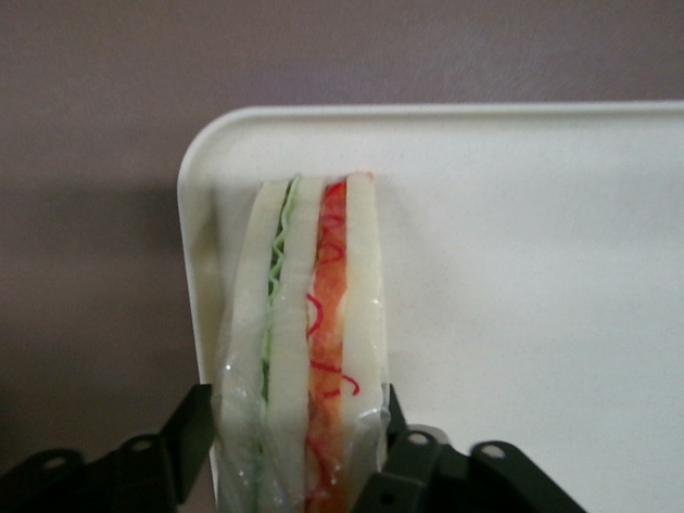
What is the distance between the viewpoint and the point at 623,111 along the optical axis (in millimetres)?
171

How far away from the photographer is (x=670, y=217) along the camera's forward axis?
0.18m

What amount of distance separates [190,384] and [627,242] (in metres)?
0.21

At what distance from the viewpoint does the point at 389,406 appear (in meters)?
0.13

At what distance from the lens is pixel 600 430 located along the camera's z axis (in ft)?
0.68

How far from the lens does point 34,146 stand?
17.9cm

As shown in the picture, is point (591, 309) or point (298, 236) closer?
point (298, 236)

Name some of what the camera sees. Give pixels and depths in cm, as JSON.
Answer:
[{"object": "sandwich", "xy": [308, 344], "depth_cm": 12.6}]

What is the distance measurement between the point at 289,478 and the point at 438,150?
13.4 centimetres

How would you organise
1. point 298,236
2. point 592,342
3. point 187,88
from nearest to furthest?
point 298,236 → point 187,88 → point 592,342

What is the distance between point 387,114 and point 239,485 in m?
0.14

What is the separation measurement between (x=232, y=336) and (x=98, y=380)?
0.380ft

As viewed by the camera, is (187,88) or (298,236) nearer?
(298,236)

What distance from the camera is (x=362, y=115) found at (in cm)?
17.3

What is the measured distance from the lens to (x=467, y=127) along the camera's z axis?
0.17 metres

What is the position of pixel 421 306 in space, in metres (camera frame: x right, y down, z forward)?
(0.036, 0.023, 0.191)

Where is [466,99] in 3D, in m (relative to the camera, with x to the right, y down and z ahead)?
(0.051, -0.065, 0.173)

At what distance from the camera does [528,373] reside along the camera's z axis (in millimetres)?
199
